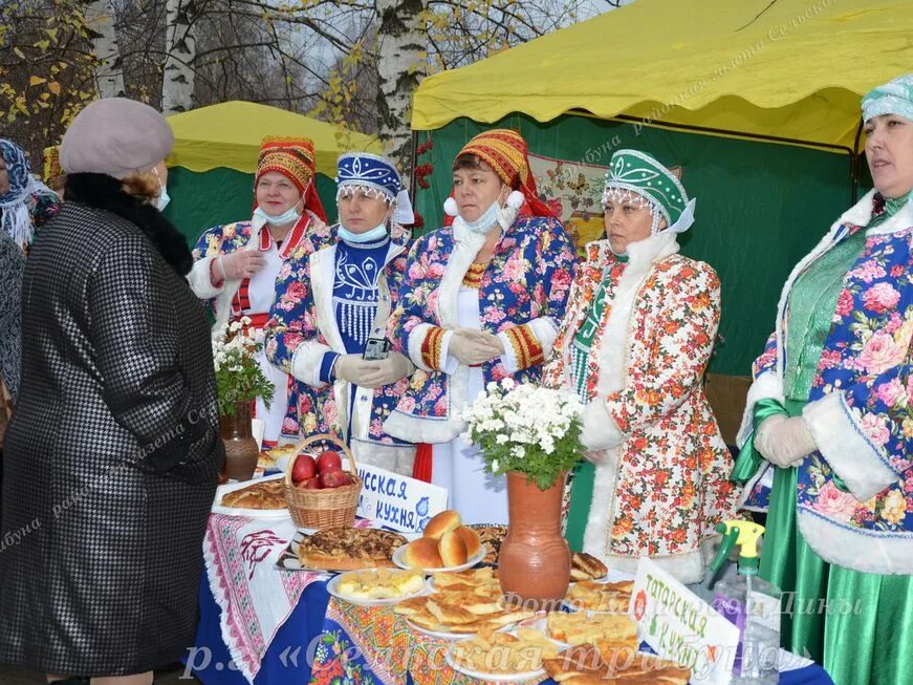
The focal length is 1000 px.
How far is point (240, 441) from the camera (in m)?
3.201
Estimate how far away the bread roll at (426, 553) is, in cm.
232.2
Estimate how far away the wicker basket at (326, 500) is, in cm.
260.9
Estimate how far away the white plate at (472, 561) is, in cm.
234.6
